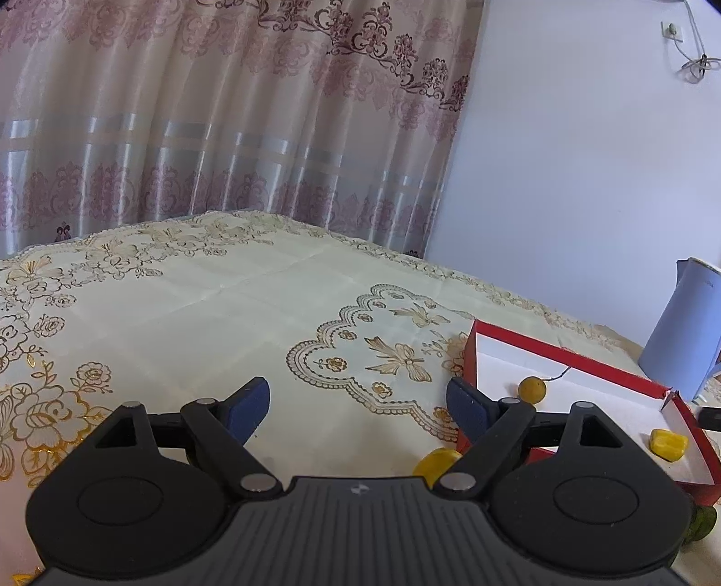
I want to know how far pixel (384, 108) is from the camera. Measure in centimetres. The depth is 100.3 centimetres.
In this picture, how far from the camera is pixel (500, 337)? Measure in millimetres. The camera is 351 millimetres from pixel (500, 337).
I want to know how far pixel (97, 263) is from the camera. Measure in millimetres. The depth is 320 millimetres.
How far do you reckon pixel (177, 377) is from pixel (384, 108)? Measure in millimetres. Estimated: 1059 millimetres.
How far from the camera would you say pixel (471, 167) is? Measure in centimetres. Its depth is about 126.4 centimetres.
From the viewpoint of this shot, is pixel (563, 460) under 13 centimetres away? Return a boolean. True
